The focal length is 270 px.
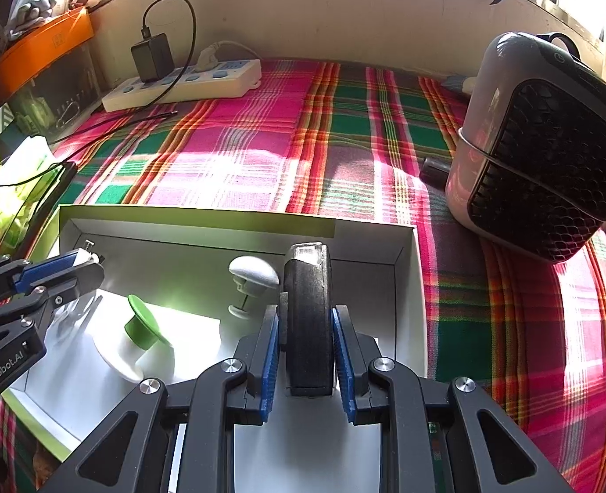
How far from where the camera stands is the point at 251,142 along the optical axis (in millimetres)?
217

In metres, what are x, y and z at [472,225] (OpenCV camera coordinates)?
(0.107, -0.013, 0.146)

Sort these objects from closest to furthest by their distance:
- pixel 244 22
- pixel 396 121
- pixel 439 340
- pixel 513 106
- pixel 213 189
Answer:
1. pixel 513 106
2. pixel 439 340
3. pixel 213 189
4. pixel 396 121
5. pixel 244 22

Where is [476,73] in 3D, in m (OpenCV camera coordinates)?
(0.264, -0.262, 0.284)

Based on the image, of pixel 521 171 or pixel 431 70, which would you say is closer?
pixel 521 171

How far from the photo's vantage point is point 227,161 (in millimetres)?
204

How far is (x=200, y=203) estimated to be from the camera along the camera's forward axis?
0.589ft

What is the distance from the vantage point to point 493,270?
5.62 inches

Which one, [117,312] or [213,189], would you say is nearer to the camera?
[117,312]

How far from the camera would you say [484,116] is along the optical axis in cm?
10.3

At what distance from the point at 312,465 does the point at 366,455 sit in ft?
0.08

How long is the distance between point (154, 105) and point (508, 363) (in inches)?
17.61

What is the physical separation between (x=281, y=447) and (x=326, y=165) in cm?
18.4

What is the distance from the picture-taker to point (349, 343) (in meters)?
0.09

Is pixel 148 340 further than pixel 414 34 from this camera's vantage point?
No

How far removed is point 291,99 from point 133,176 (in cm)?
18.0

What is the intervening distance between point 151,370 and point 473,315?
18.0 centimetres

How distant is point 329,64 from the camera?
326 millimetres

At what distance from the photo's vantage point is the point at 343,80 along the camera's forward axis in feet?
0.97

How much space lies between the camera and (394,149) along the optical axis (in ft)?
0.69

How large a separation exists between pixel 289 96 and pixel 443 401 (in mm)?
304

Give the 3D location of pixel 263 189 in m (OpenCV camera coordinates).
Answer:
(-0.028, -0.040, 0.184)

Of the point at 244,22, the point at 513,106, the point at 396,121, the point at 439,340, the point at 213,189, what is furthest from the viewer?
the point at 244,22
